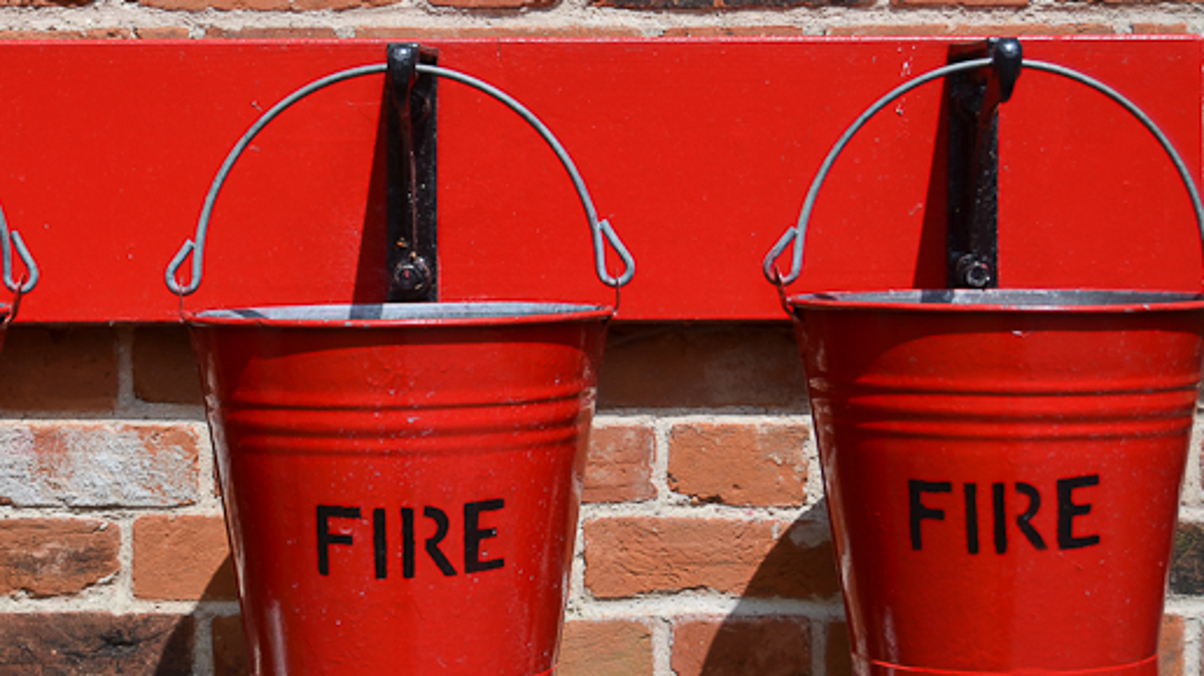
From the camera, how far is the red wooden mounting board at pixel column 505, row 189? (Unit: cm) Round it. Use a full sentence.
From the viewpoint of this photo, the red wooden mounting board at pixel column 505, row 189 is 169 cm away.
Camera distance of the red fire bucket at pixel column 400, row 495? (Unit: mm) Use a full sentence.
The red fire bucket at pixel column 400, row 495 lies at roughly 1457 mm from the camera.
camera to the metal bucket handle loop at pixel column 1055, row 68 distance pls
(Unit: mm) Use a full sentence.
The range from the camera to the metal bucket handle loop at pixel column 1055, row 68 is 1544 mm.
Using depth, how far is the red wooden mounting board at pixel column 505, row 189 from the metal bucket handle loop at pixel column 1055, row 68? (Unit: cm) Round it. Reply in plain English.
Straight-line distance, the red wooden mounting board at pixel column 505, row 189 to the metal bucket handle loop at pixel column 1055, row 68: 41 cm.
